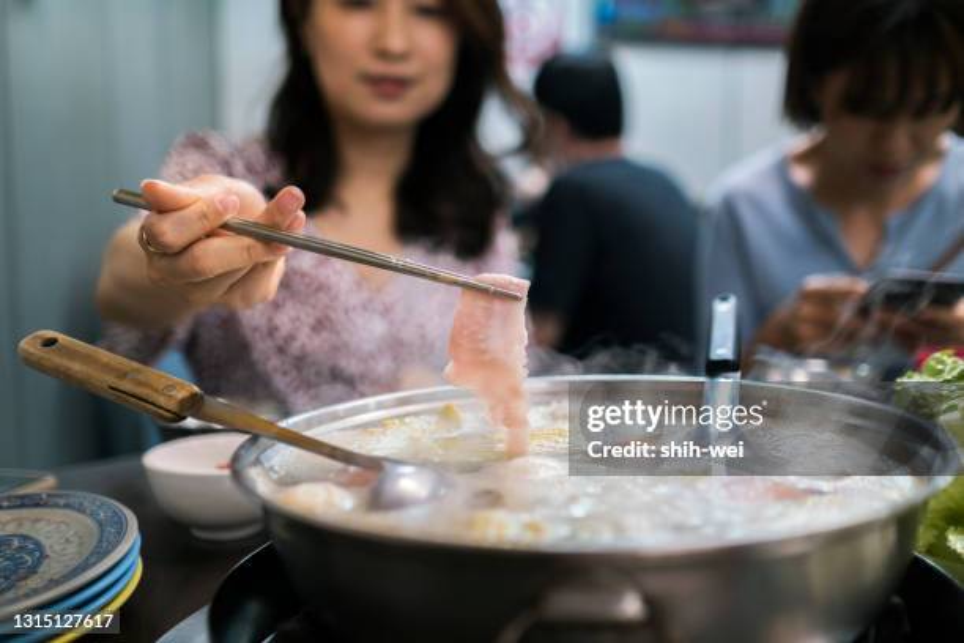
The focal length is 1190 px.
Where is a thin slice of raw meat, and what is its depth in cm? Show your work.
Location: (493, 355)
Edge pixels: (481, 275), (509, 454)
Span in the image = √((509 - 481)² + (454 - 275)²) = 181 px
True span ≈ 10.1 cm
Distance = focal length · true span / span in the image = 1190 · 10.1 / 181 = 66.4 cm
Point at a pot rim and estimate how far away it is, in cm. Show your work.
Location: (585, 552)
Edge pixels: (232, 470), (931, 495)
Span in the image = √((931 - 232)² + (495 - 470)²) = 699 px
True span ≈ 27.7 cm
Distance = focal length · true span / span in the image = 1190 · 27.7 / 699 = 47.2 cm
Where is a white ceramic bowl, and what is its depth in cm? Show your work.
Location: (202, 486)
Edge pixels: (163, 443), (246, 535)
Span in the image = √((246 - 163)² + (535 - 443)²) = 124 px
True span ≈ 7.6 cm
Distance = focal length · true span / span in the image = 1190 · 7.6 / 124 = 72.9 cm
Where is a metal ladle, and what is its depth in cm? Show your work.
Location: (213, 410)
Edge pixels: (21, 341), (440, 495)
Span in the image = √((440 - 21)² + (495 - 341)²) = 446 px
True span ≈ 21.3 cm
Distance = focal length · true span / span in the image = 1190 · 21.3 / 446 = 56.8 cm
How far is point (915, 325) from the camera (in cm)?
97.0
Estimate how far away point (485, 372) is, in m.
0.66
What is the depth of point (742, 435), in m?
0.64
